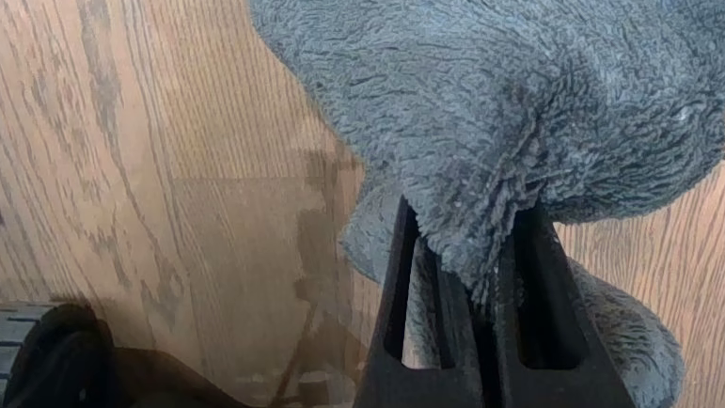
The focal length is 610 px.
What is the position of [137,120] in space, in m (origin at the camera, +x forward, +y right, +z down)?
(0.502, -0.176, -0.066)

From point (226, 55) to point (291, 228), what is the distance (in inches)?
5.79

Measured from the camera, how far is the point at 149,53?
480 millimetres

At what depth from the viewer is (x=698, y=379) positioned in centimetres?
50.0

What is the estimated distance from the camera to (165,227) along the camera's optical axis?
1.752 ft

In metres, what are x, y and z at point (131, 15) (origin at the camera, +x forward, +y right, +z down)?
(0.472, -0.171, -0.141)

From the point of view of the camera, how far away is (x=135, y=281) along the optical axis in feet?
1.831

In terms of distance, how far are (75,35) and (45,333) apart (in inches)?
9.25

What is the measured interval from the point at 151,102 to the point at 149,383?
0.268 m

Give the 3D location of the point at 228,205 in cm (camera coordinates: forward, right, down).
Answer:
(51.7, -10.8, 0.1)

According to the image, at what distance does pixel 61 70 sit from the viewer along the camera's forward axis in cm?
49.5

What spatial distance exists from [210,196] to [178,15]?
0.472 feet

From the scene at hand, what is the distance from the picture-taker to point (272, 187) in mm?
506

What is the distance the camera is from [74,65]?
492mm

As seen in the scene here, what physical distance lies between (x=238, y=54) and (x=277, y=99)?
44 mm

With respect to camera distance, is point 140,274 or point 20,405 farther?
point 140,274

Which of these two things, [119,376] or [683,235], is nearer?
[683,235]

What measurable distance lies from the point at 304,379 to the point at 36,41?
356mm

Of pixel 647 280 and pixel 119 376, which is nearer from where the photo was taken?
pixel 647 280

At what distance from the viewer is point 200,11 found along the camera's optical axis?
462 millimetres

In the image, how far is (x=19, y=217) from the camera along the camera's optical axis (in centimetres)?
55.0
